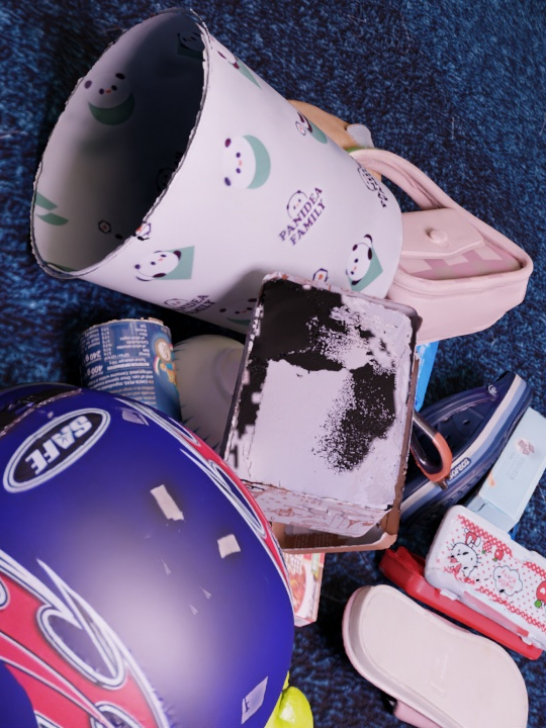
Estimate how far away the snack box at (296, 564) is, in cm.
82.8
